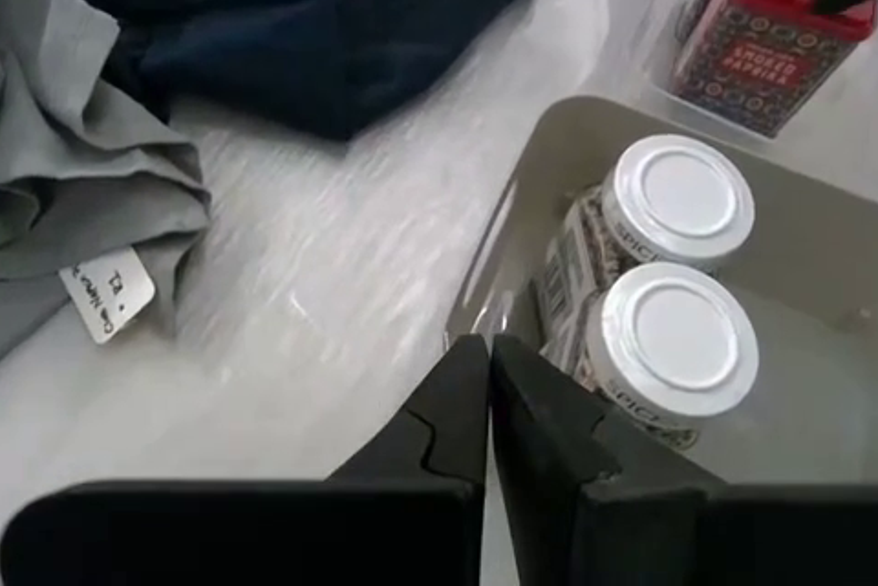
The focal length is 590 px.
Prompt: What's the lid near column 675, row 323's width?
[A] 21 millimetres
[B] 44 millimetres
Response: [B]

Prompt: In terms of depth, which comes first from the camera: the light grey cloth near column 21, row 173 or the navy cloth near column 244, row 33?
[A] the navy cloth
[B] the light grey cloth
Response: [B]

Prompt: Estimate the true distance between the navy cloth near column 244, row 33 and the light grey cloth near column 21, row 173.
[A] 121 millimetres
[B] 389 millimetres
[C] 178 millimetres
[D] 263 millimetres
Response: [A]

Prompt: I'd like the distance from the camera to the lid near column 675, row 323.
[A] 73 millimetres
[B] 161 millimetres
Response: [B]

